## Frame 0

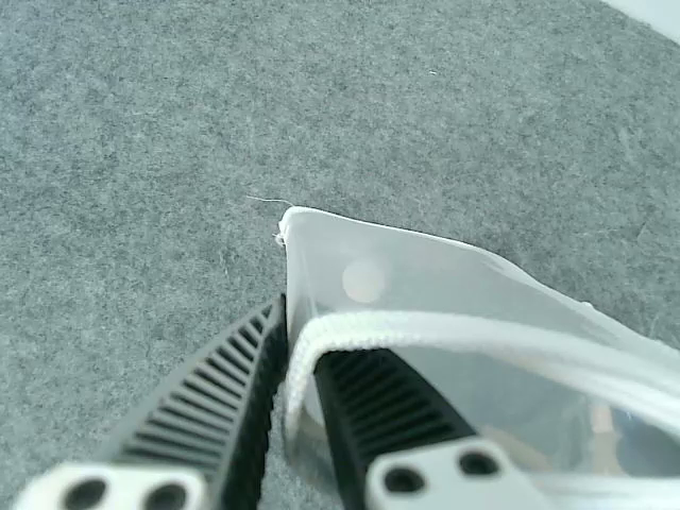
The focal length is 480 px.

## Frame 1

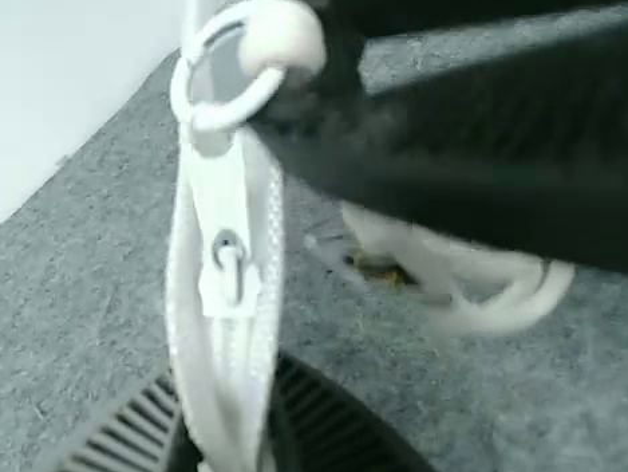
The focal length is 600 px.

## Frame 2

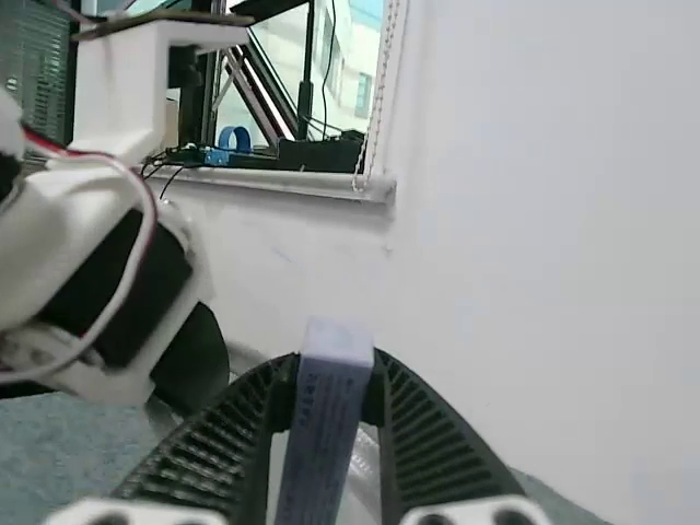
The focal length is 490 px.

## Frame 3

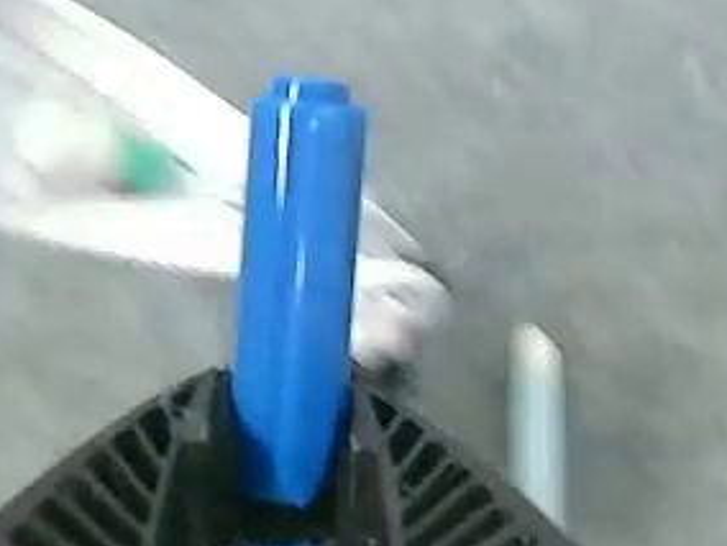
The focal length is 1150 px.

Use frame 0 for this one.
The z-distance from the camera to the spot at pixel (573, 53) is 0.377 m.
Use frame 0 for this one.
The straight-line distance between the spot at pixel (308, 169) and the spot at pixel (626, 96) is 0.257 m.
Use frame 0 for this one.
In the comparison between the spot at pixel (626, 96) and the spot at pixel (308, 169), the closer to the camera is the spot at pixel (308, 169).
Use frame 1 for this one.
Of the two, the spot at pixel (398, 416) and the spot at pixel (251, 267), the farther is the spot at pixel (398, 416).
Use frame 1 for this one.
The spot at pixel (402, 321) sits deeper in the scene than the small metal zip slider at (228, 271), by 0.161 m.
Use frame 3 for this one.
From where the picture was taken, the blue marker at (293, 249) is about 0.122 m away.
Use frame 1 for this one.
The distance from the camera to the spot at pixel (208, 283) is 0.098 m.
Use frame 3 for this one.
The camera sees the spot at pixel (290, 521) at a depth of 0.129 m.
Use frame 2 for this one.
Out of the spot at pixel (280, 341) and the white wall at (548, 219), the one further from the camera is the spot at pixel (280, 341).
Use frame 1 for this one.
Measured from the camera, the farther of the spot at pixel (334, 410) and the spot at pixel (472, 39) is the spot at pixel (472, 39).
